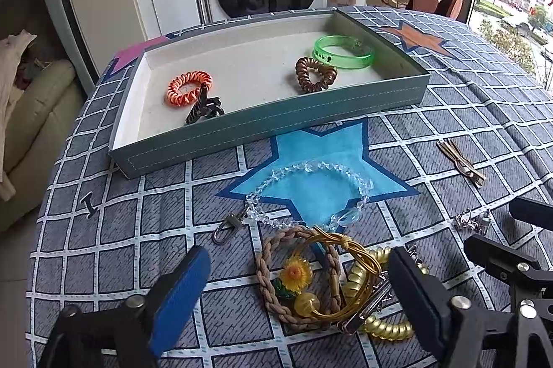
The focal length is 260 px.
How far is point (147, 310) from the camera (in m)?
0.063
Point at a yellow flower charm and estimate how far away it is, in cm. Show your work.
Location: (295, 275)
Opposite edges: (283, 267), (311, 281)
Span in pixels = √((311 - 283)² + (281 - 267)²) = 31 px
Physical span ≈ 1.7 cm
Distance from the camera = focal length × physical span / span in pixels = 260 × 1.7 / 31 = 14.3 cm
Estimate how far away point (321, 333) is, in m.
0.120
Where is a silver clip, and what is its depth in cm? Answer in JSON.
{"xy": [364, 313], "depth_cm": 11.3}
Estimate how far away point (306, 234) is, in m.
0.145
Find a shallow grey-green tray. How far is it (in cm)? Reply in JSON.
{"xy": [269, 118], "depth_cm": 19.0}
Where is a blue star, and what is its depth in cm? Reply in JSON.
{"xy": [323, 161], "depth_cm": 19.1}
